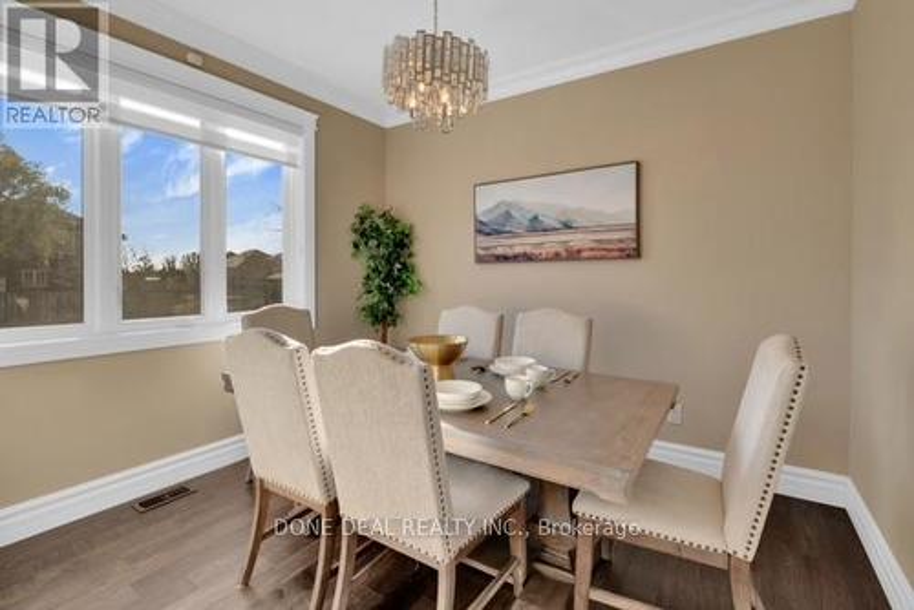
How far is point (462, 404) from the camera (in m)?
1.663
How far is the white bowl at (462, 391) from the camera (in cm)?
178.3
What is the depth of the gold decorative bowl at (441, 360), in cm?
200.8
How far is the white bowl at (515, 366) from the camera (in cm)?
226.3
